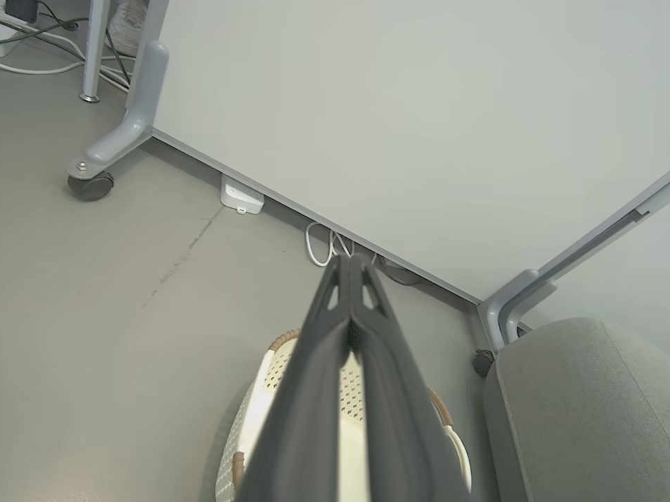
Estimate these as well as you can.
> Compute the depth difference, the spot at (599, 299) minus the spot at (393, 150).
19.8 cm
> Measure the spot at (533, 452) to the spot at (221, 476), straight line.
47.7 cm
> Of the spot at (221, 476) and the spot at (505, 226), which has the smaller depth?
The spot at (221, 476)
> Order the spot at (555, 387) and the spot at (389, 256) by distance to the camera: which is closest?
The spot at (555, 387)
> Distance of the spot at (533, 452) from the lens?
53.3 cm
> Give an estimate of the distance between the spot at (555, 387) and the spot at (505, 226).
35.1 cm
